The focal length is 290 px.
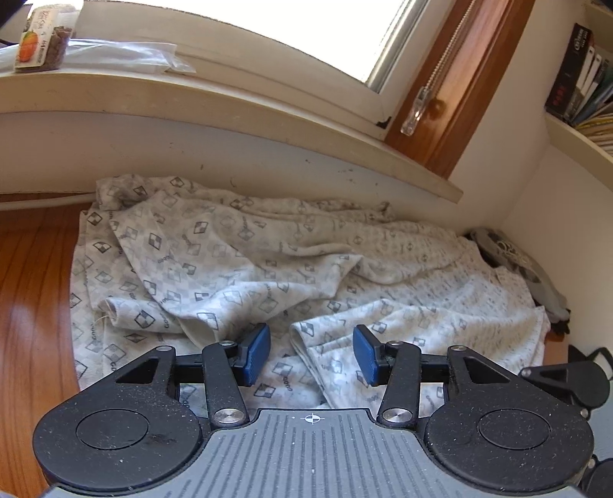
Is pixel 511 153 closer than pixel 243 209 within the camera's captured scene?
No

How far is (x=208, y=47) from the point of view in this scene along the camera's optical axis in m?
0.238

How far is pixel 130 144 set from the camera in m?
0.193

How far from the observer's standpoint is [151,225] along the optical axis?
16.6cm

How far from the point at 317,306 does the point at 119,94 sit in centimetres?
20.8

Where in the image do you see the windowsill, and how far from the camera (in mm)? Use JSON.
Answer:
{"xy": [230, 100], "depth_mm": 185}

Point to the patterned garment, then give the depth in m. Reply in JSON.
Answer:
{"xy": [268, 268], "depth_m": 0.209}

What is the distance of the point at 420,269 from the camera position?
330 mm

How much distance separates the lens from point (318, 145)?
25.4 centimetres

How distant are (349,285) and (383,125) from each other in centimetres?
32.8

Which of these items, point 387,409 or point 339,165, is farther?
point 339,165

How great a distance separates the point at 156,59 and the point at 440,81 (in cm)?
41.4

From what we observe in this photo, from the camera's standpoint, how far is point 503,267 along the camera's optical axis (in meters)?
0.506

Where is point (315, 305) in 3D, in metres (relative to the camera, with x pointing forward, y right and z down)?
(0.196, 0.002, 0.032)

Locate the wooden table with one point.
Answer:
(35, 276)

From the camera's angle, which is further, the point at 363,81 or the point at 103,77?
the point at 363,81

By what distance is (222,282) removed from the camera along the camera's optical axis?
0.564ft

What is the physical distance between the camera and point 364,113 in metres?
0.402

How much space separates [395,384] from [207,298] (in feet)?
0.383

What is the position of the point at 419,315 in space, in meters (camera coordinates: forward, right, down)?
(0.200, 0.081, 0.043)
